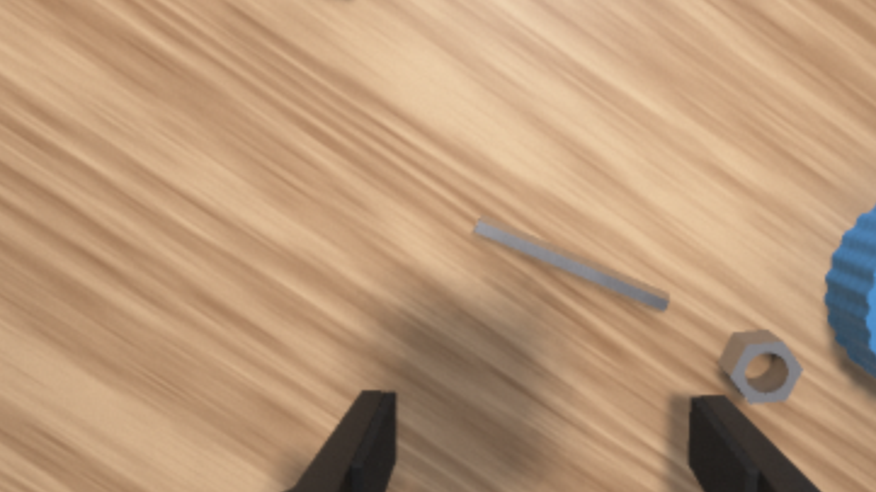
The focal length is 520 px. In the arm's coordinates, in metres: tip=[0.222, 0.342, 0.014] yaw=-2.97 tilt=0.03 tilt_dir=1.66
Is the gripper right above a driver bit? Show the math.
Driver bit: pixel (571, 262)
Spot straight below the gripper: (538, 393)
Offset right in the image ≈ 0.008 m
Offset up in the image ≈ 0.038 m
Image right, in the arm's axes = (cos(yaw), sin(yaw)) = (cos(-2.97), sin(-2.97)) = (-0.985, -0.171)
Image up, in the arm's axes = (-sin(yaw), cos(yaw)) = (0.171, -0.985)
Move = offset right * image right + offset up * image up = 0.008 * (-0.985, -0.171) + 0.038 * (0.171, -0.985) = (-0.001, -0.039) m
New position = tip + move = (0.222, 0.342) + (-0.001, -0.039) = (0.221, 0.303) m
Length of the move = sqrt((-0.001)^2 + (-0.039)^2) = 0.039 m
Lined up (within 0.02 m)? 0.039 >= 0.02, so no
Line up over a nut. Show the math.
Nut: pixel (772, 376)
Spot straight below the gripper: (538, 393)
Offset right in the image ≈ 0.062 m
Offset up in the image ≈ 0.007 m
Image right, in the arm's axes = (cos(yaw), sin(yaw)) = (cos(-2.97), sin(-2.97)) = (-0.985, -0.171)
Image up, in the arm's axes = (-sin(yaw), cos(yaw)) = (0.171, -0.985)
Move = offset right * image right + offset up * image up = 0.062 * (-0.985, -0.171) + 0.007 * (0.171, -0.985) = (-0.060, -0.017) m
New position = tip + move = (0.222, 0.342) + (-0.060, -0.017) = (0.162, 0.325) m
Length of the move = sqrt((-0.060)^2 + (-0.017)^2) = 0.062 m
Lined up before moving (within 0.02 m)? 0.062 >= 0.02, so no
